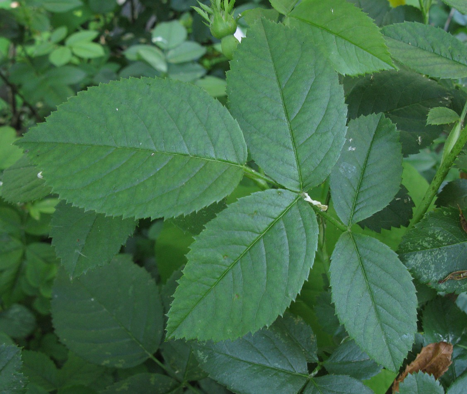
The span of the green leaflet near <139, 149> from edge to edge is 3.1 cm.
From the lens, the green leaflet near <139, 149> is about 12.9 cm away.
In the real world, the longest dimension of the green leaflet near <139, 149> is about 5.0 cm.
